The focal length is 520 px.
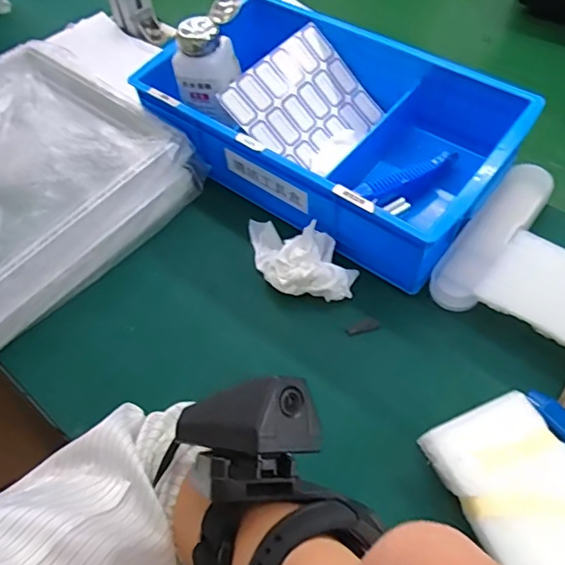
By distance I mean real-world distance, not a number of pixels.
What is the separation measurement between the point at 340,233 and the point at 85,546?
0.32m

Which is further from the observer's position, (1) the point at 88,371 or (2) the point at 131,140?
(2) the point at 131,140

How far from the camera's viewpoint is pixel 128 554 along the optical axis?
0.24m

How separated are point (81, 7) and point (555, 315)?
3.442ft

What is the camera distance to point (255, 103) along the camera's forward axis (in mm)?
524

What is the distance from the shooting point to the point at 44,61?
0.62 meters

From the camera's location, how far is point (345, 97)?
0.57 m

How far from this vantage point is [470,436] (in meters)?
0.36

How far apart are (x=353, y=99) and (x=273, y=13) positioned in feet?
0.49

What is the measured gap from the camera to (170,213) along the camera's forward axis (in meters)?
0.54

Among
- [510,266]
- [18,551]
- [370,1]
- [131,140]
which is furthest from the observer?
[370,1]

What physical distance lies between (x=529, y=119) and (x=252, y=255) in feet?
0.90

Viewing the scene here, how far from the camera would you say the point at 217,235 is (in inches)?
20.31

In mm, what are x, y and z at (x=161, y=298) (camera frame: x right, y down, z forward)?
(-118, 16, 507)

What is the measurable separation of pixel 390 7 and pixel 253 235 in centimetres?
62.1

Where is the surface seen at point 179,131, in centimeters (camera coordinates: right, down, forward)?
(-10.5, -15.3, 52.7)

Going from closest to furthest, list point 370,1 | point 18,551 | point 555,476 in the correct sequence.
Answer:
point 18,551
point 555,476
point 370,1

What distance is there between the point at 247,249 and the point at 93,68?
0.30 metres

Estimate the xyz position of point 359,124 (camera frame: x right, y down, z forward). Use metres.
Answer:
(0.085, -0.174, 0.574)

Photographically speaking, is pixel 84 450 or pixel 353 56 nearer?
pixel 84 450

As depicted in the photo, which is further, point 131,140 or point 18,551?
point 131,140

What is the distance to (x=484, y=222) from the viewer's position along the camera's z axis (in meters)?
0.48

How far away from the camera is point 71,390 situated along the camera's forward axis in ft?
1.57
